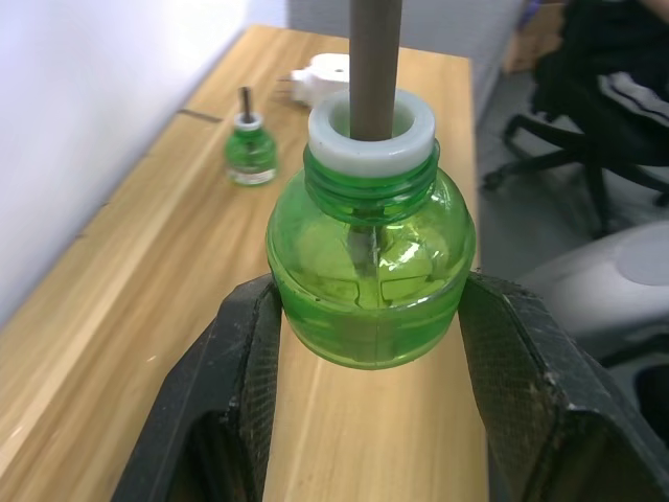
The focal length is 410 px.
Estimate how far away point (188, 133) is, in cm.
38.4
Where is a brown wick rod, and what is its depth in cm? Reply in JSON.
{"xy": [374, 18], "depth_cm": 5.8}
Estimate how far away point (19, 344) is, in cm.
23.8
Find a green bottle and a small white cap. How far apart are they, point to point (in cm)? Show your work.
Green bottle: at (372, 237), depth ~ 7.6 cm
Small white cap: at (395, 156), depth ~ 6.6 cm
Gap in the image plane ~ 1.3 cm
Depth gap = 7.6 - 6.6 = 1.0 cm
Total distance = sqrt(gap in the image plane**2 + depth gap**2) = sqrt(1.3**2 + 1.0**2) = 1.6 cm
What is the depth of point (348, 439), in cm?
21.0
